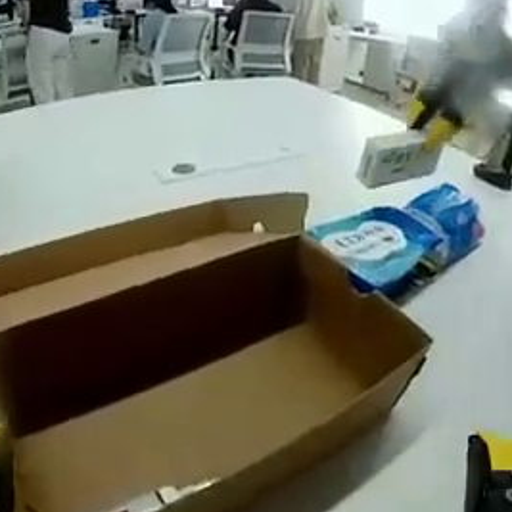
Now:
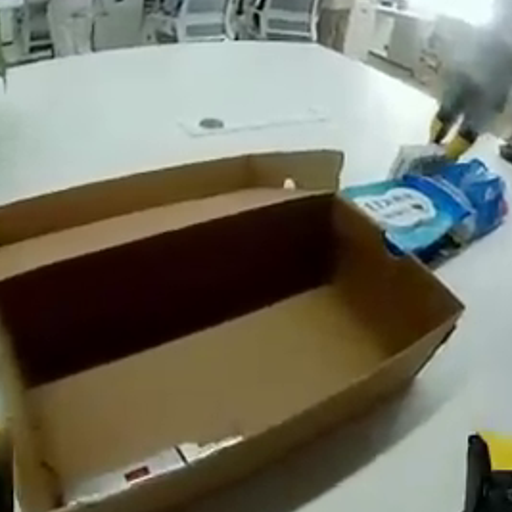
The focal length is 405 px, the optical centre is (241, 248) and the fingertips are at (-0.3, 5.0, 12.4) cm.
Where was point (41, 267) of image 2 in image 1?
[22, 324]
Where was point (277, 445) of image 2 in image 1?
[250, 486]
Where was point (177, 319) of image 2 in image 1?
[155, 365]
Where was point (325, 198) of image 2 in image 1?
[291, 241]
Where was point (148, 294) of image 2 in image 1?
[124, 345]
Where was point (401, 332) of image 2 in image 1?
[372, 368]
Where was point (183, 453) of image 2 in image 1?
[162, 496]
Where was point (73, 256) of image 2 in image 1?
[52, 312]
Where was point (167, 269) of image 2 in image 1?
[140, 320]
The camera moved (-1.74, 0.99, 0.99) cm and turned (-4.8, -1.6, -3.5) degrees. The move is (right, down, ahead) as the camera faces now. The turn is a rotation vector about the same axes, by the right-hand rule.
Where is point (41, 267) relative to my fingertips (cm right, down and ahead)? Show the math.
Match in image 1: (22, 324)
Lens distortion: too large to triangulate
Depth ≈ 24.0 cm
Right of the camera ≈ -13.0 cm
Down from the camera ≈ 1.2 cm
Offset = (right, down, depth) - fingertips = (-13.0, 1.2, 24.0) - (-0.3, 5.0, 12.4) = (-12.7, -3.8, 11.6) cm
Between the fingers? no
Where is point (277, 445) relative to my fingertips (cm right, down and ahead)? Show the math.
Match in image 1: (250, 486)
Lens distortion: too large to triangulate
Depth ≈ 20.9 cm
Right of the camera ≈ 2.0 cm
Down from the camera ≈ 11.1 cm
Offset = (right, down, depth) - fingertips = (2.0, 11.1, 20.9) - (-0.3, 5.0, 12.4) = (2.3, 6.1, 8.5) cm
Between the fingers? no
